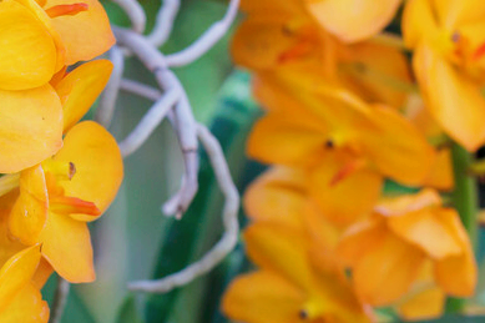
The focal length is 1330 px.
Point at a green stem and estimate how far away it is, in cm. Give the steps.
Position in the image: (464, 205)
Opposite edges: (458, 313), (464, 149)
Size in pixels = √((464 - 458)² + (313 - 149)²) = 164 px
Real size ≈ 5.3 cm
Depth = focal length · real size / size in pixels = 1330 · 5.3 / 164 = 43.0 cm
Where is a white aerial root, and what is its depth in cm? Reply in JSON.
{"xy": [170, 91], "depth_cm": 39.5}
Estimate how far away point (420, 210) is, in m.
0.394
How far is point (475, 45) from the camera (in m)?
0.406
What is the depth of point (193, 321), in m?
0.516
